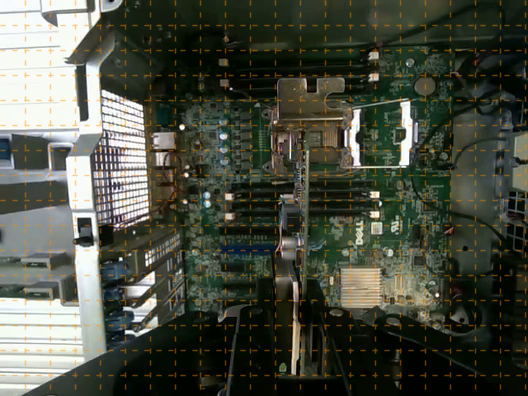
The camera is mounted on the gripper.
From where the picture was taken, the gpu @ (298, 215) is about 0.147m away.
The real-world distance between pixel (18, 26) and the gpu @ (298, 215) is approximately 0.430m.
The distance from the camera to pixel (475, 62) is 0.285m.
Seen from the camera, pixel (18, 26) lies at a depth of 0.373m.
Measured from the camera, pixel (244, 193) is 0.345m away.
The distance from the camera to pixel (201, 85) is 0.338m.
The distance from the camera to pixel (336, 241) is 0.348m.
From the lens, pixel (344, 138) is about 0.332m away.
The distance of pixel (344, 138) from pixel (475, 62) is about 0.130m.
